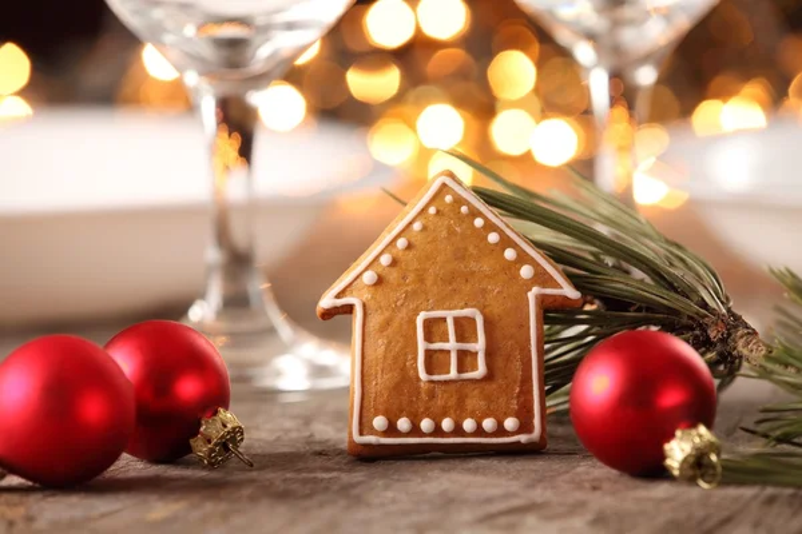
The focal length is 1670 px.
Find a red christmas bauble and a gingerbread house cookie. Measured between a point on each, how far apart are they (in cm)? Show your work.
Red christmas bauble: at (639, 398), depth ~ 47.4 cm
Gingerbread house cookie: at (448, 330), depth ~ 51.0 cm
Offset in the image plane ~ 5.6 cm
Depth offset = 51.0 - 47.4 = 3.6 cm
Straight-line distance = sqrt(offset in the image plane**2 + depth offset**2) = sqrt(5.6**2 + 3.6**2) = 6.7 cm
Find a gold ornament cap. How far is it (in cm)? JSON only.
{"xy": [694, 457], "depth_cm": 46.2}
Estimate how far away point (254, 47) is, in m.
0.65
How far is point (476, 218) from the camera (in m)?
0.52
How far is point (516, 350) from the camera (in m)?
0.51
